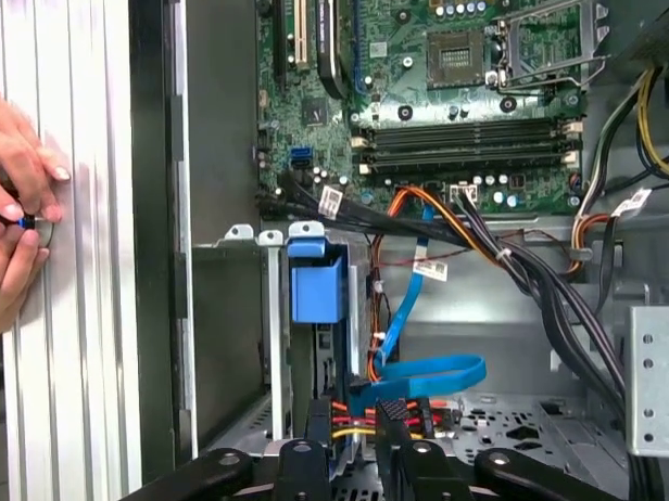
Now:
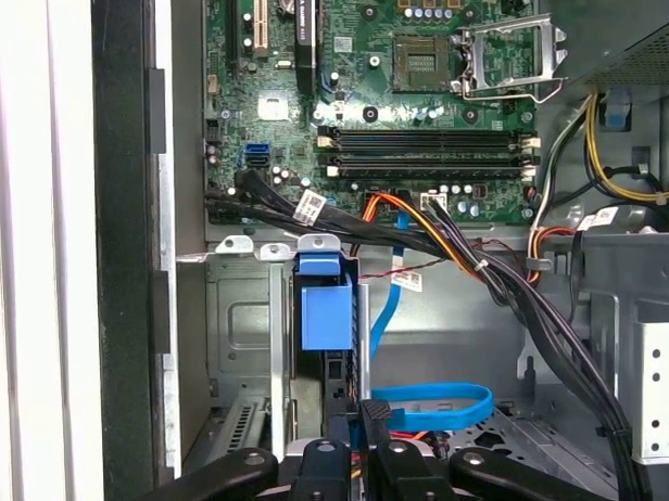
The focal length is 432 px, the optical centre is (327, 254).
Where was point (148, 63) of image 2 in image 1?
[169, 91]
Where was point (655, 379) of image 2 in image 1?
[647, 365]
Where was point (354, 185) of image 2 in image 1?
[388, 181]
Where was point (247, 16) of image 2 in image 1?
[290, 36]
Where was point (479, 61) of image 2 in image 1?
[515, 49]
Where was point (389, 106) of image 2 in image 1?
[423, 103]
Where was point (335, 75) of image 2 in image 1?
[368, 79]
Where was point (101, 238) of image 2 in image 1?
[137, 227]
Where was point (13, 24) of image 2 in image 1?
[119, 67]
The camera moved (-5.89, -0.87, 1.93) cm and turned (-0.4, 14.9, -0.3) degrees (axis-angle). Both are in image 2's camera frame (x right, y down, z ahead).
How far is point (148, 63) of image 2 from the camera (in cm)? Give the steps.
Same point in image 1: (169, 91)
Lens distortion: small
Without the rotation = (169, 91) rotated by (0.4, -14.9, 0.3) degrees = (25, 62)
Shift in x = 25 - 148 = -123 px
Pixels from centre = 25 - 327 = -302 px
Depth = (focal length * move right - pixels from centre * move ahead) / shift = (432 * (-5.89) - (-302) * 1.93) / (-123) = (-2544.48 - (-582.86)) / (-123) = -1961.62 / (-123) = 15.9 cm
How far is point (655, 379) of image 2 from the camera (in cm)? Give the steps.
Same point in image 1: (647, 365)
Lens distortion: small
Without the rotation = (647, 365) rotated by (0.4, -14.9, 0.3) degrees = (497, 348)
Shift in x = 497 - 655 = -158 px
Pixels from centre = 497 - 327 = 170 px
Depth = (focal length * move right - pixels from centre * move ahead) / shift = (432 * (-5.89) - 170 * 1.93) / (-158) = (-2544.48 - 328.1) / (-158) = -2872.58 / (-158) = 18.2 cm
